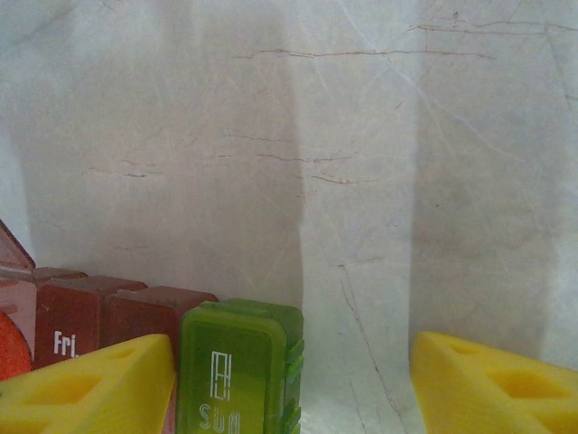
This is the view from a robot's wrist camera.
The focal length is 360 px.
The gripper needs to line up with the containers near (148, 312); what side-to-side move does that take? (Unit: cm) 3.9 cm to the left
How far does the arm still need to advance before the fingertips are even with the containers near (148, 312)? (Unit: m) approx. 0.007 m
